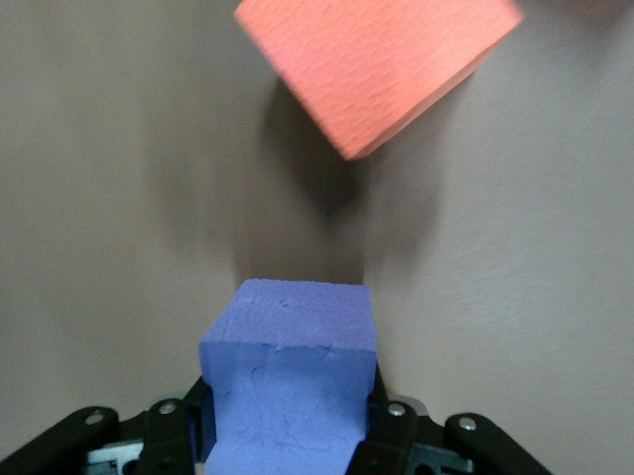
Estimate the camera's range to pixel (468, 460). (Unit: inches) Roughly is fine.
4 inches
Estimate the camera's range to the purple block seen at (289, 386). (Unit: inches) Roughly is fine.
5 inches
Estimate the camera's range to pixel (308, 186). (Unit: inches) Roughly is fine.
7 inches
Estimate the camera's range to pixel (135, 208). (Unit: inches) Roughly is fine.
8 inches
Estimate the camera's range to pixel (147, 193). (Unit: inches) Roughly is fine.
8 inches
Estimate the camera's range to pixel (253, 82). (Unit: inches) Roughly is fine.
7 inches
